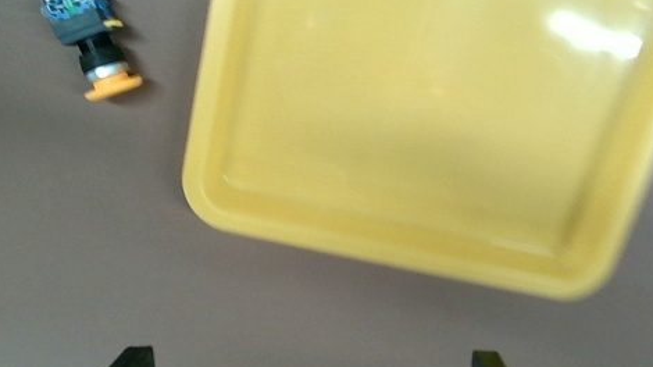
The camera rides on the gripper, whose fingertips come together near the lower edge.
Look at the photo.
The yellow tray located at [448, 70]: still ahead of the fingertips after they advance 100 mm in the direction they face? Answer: yes
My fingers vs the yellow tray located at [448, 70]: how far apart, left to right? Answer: right 8.2 cm
